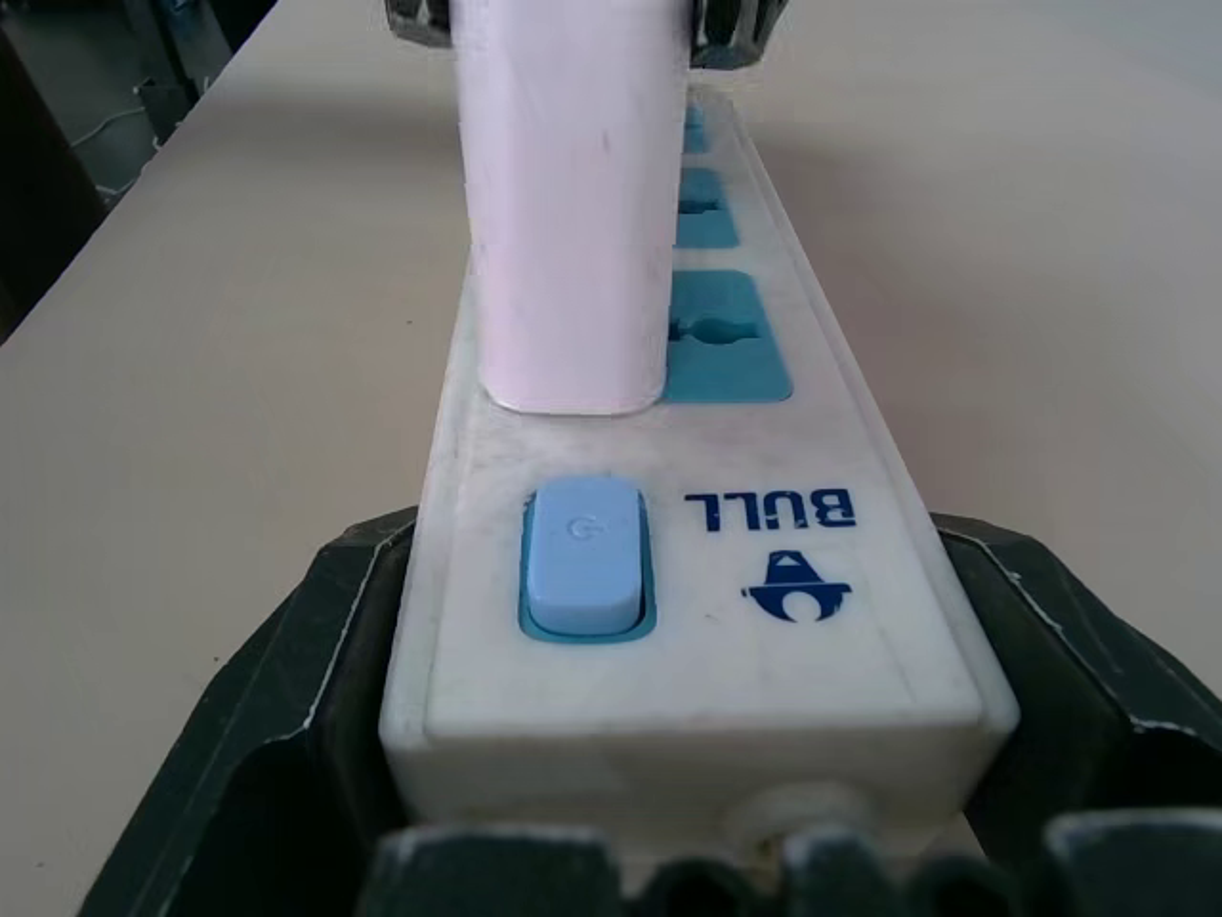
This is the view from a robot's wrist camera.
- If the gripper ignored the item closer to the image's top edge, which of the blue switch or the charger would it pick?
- The blue switch
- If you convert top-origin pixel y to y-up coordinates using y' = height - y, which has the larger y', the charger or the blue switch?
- The charger
